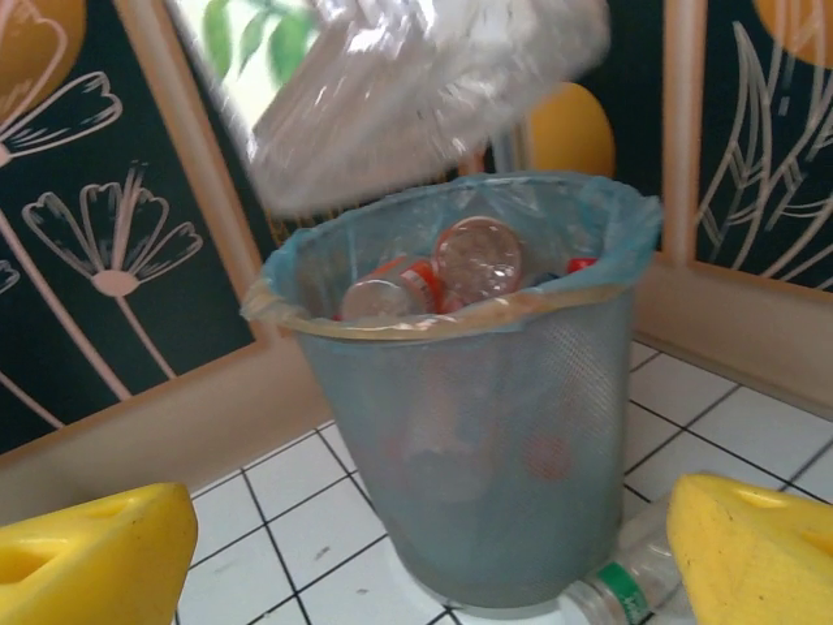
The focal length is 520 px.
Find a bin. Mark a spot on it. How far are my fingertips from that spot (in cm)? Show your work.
Where the fingertips would meet: pixel (427, 507), depth ≈ 9.3 cm
Bin: pixel (482, 413), depth ≈ 28.8 cm
Ahead = object depth - fingertip depth = 28.8 - 9.3 = 19.5 cm
Right of the fingertips ≈ 3.5 cm
Down from the fingertips ≈ 1.9 cm
Distance = sqrt(ahead^2 + right^2 + down^2) = sqrt(19.5^2 + 3.5^2 + 1.9^2) = 19.9 cm
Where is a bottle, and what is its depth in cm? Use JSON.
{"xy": [638, 585], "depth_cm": 35.7}
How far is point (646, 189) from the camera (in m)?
0.617
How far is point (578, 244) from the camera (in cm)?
41.6
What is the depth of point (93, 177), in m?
0.523
